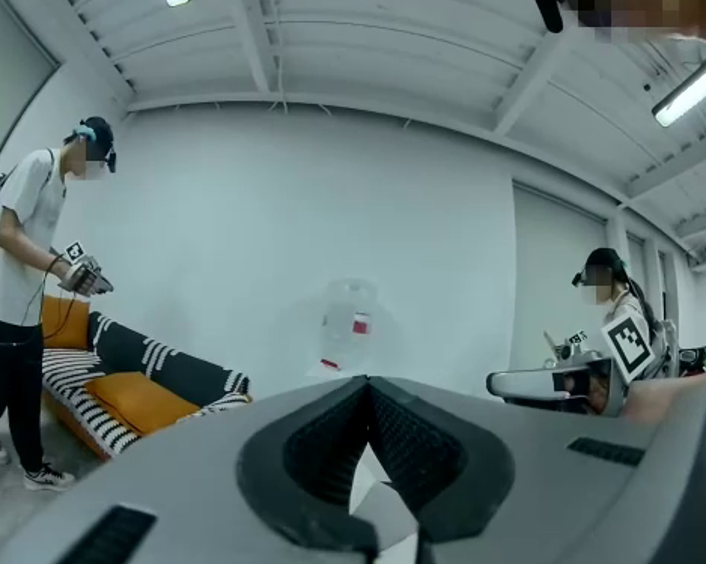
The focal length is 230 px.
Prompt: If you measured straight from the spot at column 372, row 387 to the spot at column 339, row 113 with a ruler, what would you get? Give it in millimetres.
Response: I get 1641 mm.

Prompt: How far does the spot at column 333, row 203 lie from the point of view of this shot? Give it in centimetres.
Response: Close to 122.2 cm.

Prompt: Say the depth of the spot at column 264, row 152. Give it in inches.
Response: Approximately 49.4 in.

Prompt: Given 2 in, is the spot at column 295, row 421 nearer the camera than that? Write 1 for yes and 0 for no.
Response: 0

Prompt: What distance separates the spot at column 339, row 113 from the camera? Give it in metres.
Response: Depth: 1.269 m.

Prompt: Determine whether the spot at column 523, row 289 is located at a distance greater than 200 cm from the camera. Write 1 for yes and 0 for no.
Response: 0

